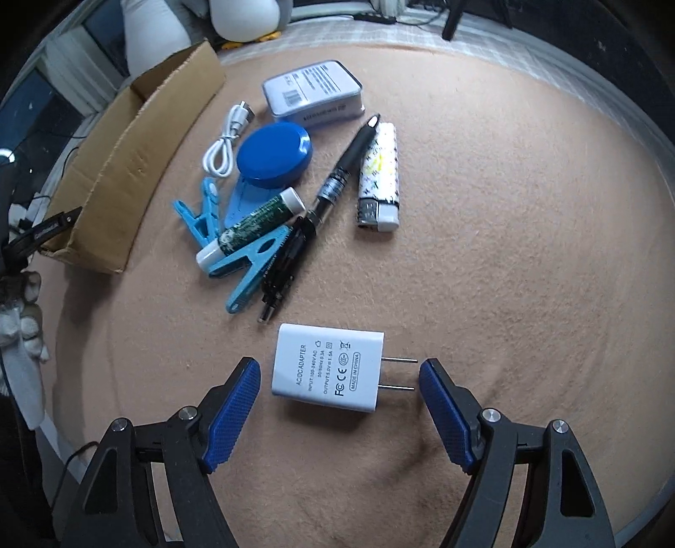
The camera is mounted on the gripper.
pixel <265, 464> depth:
12.2 centimeters
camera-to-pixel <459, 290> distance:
13.0 centimeters
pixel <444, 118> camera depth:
15.9 centimeters
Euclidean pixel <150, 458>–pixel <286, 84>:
24.4 centimeters
